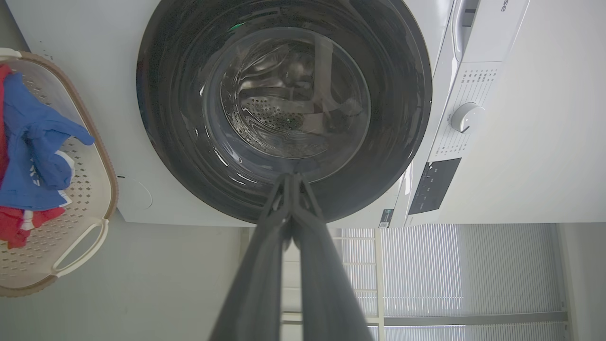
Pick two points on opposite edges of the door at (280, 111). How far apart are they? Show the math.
Physical size ≈ 49.0 cm
Endpoints: (140, 111), (429, 111)
Apparent size = 429 - 140 = 289 px
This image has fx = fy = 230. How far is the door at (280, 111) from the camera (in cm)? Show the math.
Depth = focal length * physical size / apparent size = 230 * 49.0 / 289 = 39.0 cm
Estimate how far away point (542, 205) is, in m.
0.60
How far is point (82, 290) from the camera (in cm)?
51.9
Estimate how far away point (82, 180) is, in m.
0.43
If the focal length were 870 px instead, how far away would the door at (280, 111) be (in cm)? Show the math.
Depth = focal length * physical size / apparent size = 870 * 49.0 / 289 = 147.5 cm
